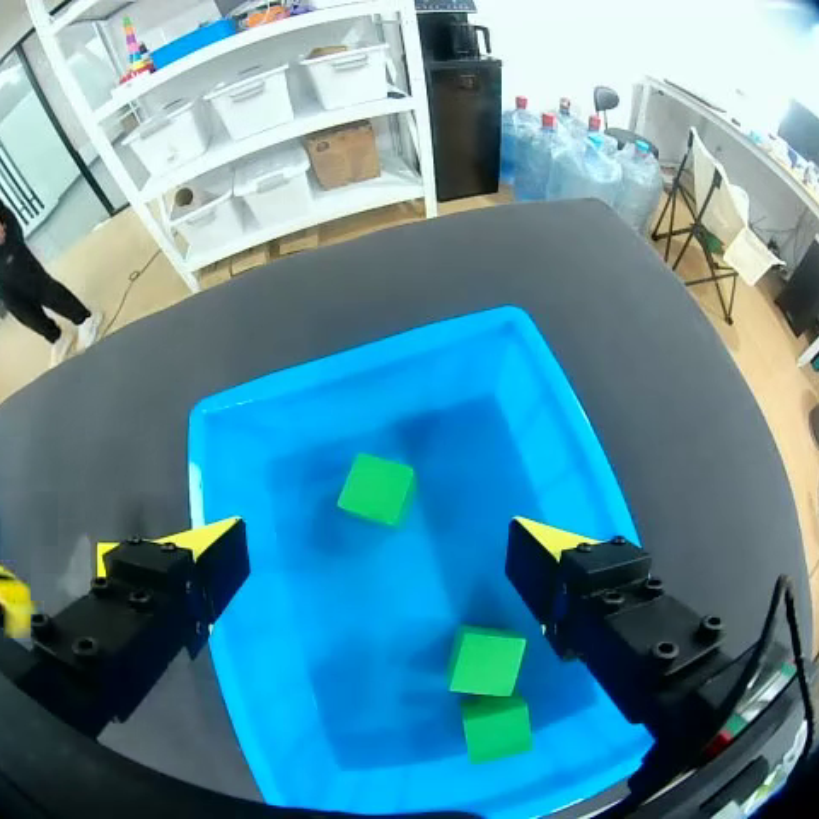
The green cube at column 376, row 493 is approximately 30 millimetres in width.
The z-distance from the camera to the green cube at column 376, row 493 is 165 millimetres.
